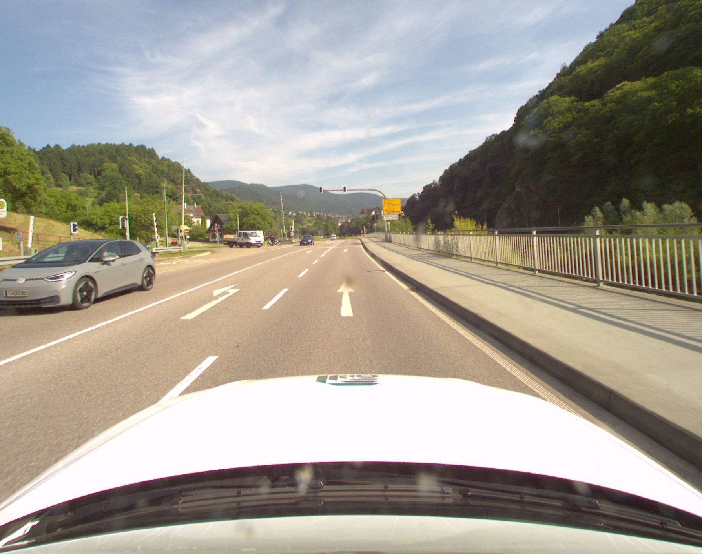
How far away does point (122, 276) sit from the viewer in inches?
384

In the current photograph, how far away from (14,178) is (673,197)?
332 feet

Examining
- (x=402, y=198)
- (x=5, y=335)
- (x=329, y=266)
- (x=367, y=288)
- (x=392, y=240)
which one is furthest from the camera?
(x=402, y=198)

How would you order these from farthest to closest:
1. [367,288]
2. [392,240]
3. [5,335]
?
[392,240] > [367,288] > [5,335]

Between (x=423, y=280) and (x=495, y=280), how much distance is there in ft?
6.15

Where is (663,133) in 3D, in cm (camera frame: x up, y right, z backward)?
(2741, 6038, -7234)

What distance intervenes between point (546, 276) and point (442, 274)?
293 centimetres

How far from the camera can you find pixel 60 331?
6.38 m

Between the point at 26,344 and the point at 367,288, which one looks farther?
the point at 367,288

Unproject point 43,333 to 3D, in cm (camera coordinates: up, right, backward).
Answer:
(-90, -508, -630)

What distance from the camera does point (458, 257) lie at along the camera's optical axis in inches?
735

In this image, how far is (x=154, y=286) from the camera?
11.4 metres

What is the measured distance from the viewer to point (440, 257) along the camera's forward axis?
60.5ft

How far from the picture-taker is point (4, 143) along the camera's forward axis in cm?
2952

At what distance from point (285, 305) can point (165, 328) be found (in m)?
2.59

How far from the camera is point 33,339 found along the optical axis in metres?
5.92

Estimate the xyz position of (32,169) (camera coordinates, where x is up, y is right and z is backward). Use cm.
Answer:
(891, -2688, -3056)

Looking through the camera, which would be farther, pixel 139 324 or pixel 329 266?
pixel 329 266

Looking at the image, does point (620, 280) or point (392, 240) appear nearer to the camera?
point (620, 280)

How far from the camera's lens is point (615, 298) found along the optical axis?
6.79 m

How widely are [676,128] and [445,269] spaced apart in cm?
8777

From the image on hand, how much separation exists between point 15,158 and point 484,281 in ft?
118

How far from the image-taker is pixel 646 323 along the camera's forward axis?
5154 millimetres
